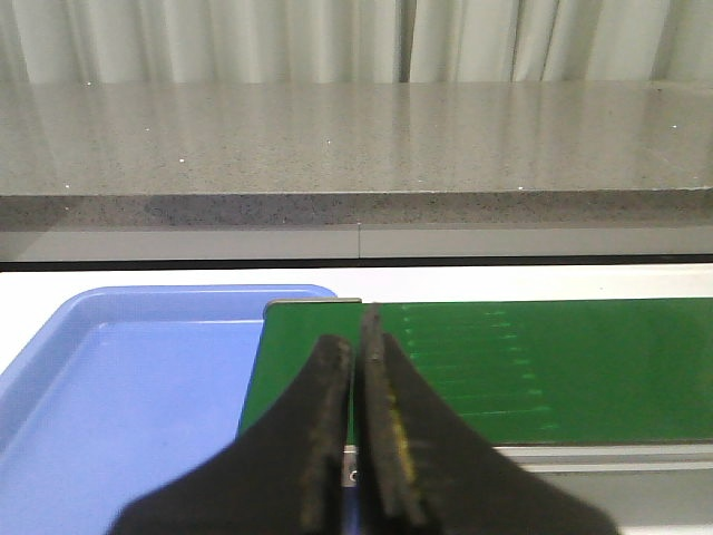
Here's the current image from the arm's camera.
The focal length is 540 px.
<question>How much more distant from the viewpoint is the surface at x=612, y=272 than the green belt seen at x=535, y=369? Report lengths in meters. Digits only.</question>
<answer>0.24</answer>
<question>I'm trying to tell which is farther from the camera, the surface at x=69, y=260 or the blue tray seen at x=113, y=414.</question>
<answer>surface at x=69, y=260</answer>
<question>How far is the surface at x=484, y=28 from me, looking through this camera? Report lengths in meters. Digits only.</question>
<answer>1.05</answer>
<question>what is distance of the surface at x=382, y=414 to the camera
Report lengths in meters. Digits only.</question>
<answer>0.08</answer>
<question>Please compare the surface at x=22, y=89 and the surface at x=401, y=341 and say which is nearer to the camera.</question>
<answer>surface at x=401, y=341</answer>
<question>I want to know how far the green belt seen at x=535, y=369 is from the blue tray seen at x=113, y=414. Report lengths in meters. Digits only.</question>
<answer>0.32</answer>
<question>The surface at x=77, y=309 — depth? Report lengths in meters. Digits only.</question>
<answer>0.52</answer>
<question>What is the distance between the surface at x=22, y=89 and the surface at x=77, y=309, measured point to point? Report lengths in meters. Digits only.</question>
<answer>0.79</answer>
